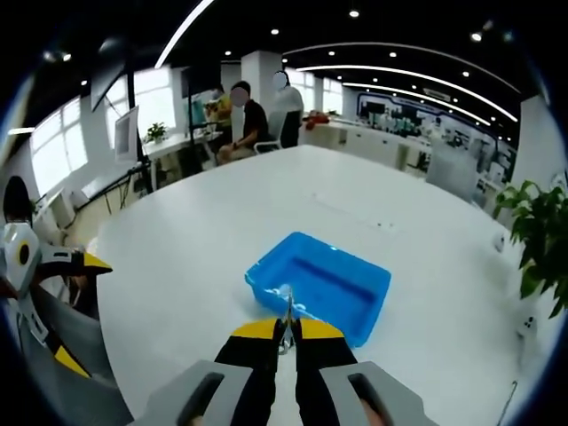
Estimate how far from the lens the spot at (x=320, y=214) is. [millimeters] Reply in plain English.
The estimated depth of the spot at (x=320, y=214) from the camera is 440 millimeters.
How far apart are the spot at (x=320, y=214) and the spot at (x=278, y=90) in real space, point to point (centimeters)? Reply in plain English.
The Euclidean distance from the spot at (x=320, y=214) to the spot at (x=278, y=90) measures 217.1 centimeters.
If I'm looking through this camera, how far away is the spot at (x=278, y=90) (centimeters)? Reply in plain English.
Seen from the camera, the spot at (x=278, y=90) lies at a depth of 185.3 centimeters.
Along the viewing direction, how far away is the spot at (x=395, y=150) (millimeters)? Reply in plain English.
From the viewpoint of this photo, the spot at (x=395, y=150) is 1976 millimeters away.
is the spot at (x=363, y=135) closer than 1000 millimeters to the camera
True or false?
false
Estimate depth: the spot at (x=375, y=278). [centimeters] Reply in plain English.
The spot at (x=375, y=278) appears at a camera distance of 23.9 centimeters.
